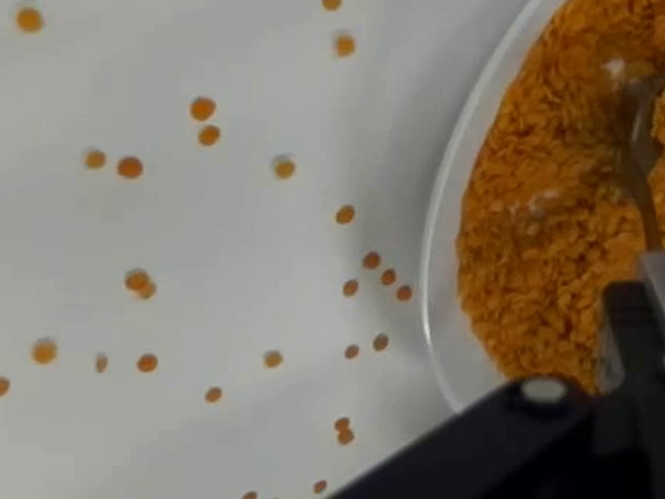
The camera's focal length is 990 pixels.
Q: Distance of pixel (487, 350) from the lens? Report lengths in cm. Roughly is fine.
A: 26
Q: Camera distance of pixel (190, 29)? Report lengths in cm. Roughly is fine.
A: 19
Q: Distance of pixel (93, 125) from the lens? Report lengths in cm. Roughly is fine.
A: 20
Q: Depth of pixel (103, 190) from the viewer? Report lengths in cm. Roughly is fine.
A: 20
